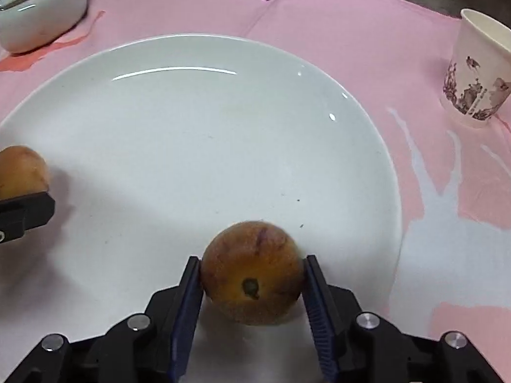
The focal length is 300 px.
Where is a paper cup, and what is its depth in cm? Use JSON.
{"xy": [492, 59], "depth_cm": 15.0}
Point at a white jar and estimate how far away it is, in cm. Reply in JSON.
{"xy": [46, 2], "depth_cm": 24.4}
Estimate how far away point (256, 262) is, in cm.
10.3
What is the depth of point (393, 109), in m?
0.207
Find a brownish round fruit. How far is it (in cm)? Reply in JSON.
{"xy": [251, 265], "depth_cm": 10.3}
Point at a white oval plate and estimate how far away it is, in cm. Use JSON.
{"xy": [166, 141], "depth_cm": 18.4}
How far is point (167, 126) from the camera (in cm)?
19.0
